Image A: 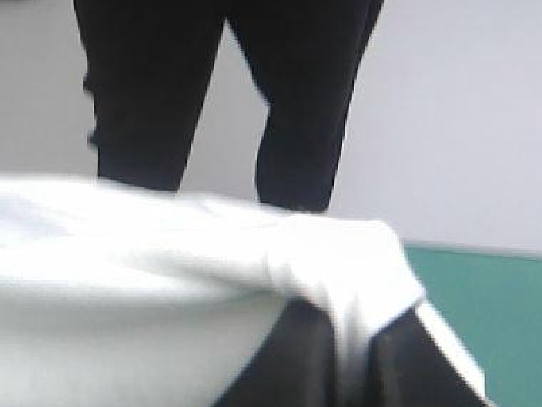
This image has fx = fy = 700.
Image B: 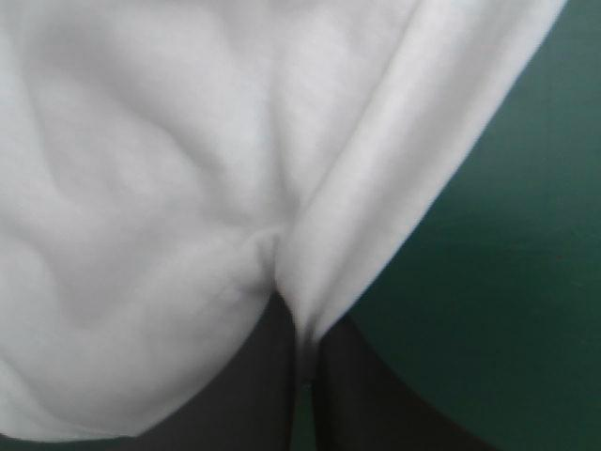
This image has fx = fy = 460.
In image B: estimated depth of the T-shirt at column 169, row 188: 0.4 ft.
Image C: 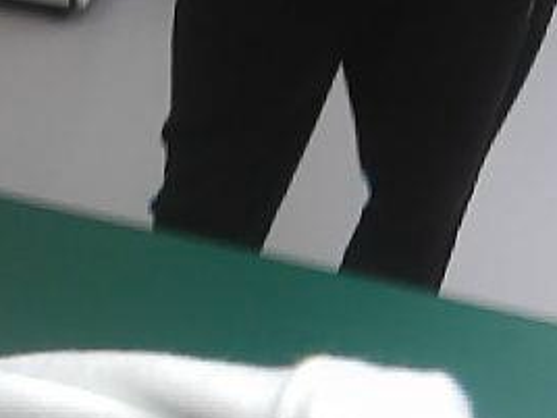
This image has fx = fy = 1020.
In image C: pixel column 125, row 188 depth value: 6.6 ft.
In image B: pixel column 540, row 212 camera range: 0.3 ft.
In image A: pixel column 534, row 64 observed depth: 5.4 ft.
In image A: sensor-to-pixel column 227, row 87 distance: 5.5 ft.
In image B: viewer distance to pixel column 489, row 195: 0.3 ft.
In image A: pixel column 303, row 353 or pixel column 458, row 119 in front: Pixel column 303, row 353.
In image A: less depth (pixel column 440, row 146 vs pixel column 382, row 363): Pixel column 382, row 363.
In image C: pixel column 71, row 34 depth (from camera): 7.8 ft.
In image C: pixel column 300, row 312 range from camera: 2.3 ft.
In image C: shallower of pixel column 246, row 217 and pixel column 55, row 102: Pixel column 246, row 217.
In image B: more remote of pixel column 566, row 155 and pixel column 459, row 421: Pixel column 459, row 421.
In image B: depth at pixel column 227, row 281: 0.4 ft.
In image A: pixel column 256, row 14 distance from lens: 3.0 ft.
